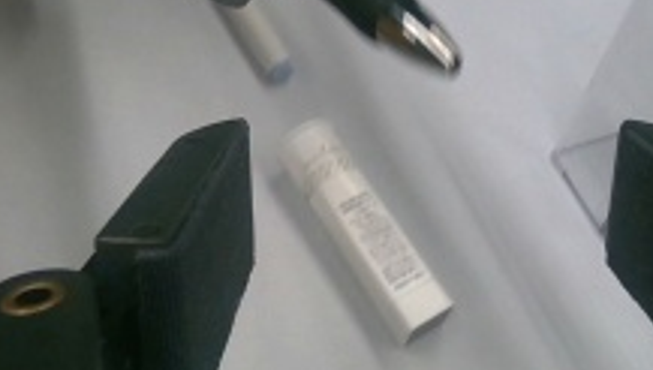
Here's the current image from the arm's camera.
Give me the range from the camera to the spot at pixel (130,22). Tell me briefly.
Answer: Depth: 31.3 cm.
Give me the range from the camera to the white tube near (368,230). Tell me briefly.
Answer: Depth: 23.6 cm.
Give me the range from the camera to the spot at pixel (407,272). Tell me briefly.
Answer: Depth: 22.9 cm.
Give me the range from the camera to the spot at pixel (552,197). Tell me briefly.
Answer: Depth: 27.5 cm.
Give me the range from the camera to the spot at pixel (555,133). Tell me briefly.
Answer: Depth: 29.5 cm.
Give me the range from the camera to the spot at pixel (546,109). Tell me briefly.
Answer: Depth: 30.3 cm.
